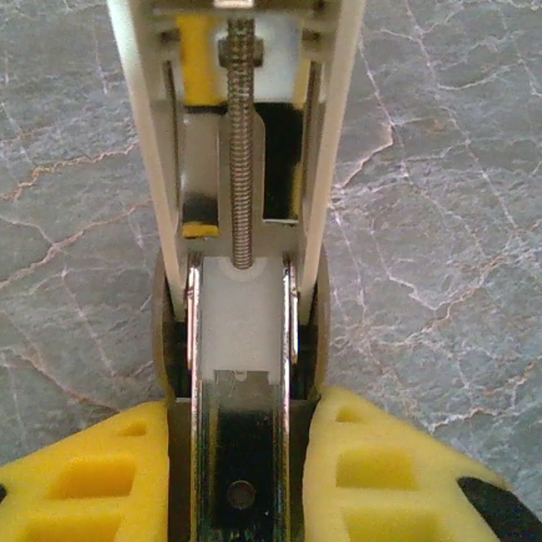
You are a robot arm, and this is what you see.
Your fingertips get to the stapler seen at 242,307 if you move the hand 0.000 metres to the left, 0.030 metres up and 0.004 metres back.
